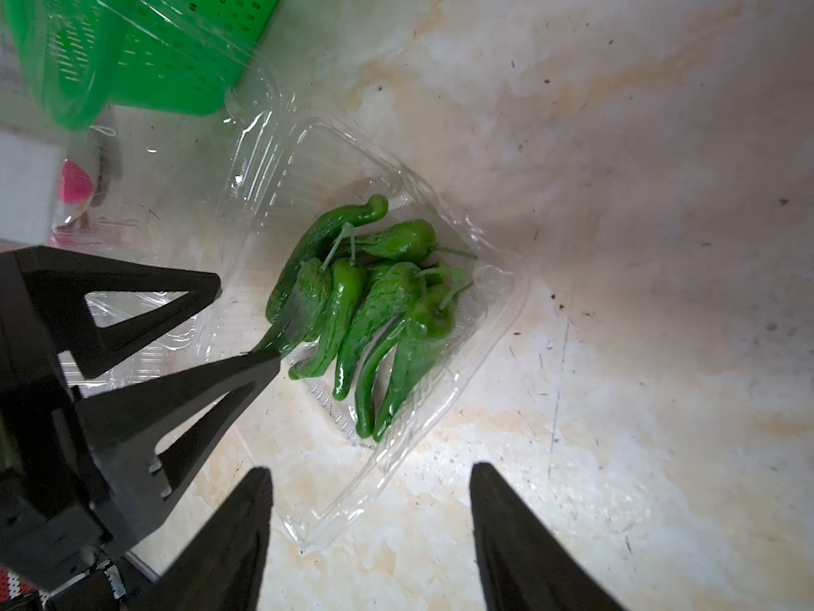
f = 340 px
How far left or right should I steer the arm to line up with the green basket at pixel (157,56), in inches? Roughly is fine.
5 in left
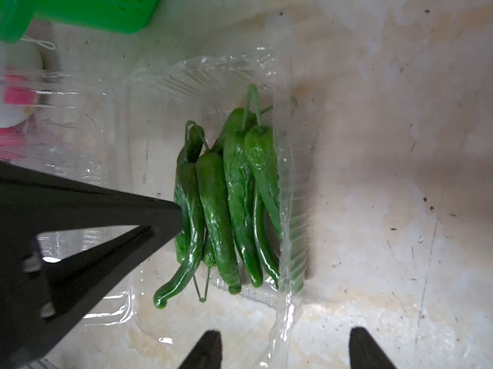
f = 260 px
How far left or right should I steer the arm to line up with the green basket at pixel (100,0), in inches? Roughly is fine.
5 in left
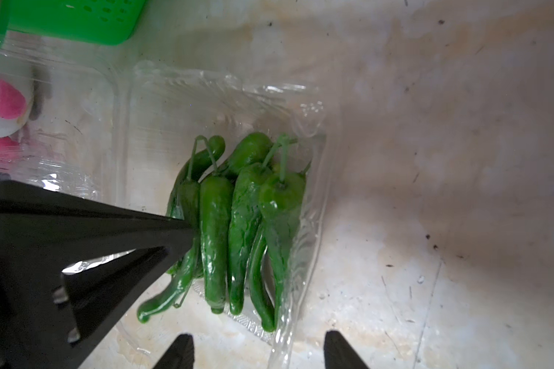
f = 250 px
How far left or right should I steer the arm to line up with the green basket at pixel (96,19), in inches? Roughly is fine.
5 in left
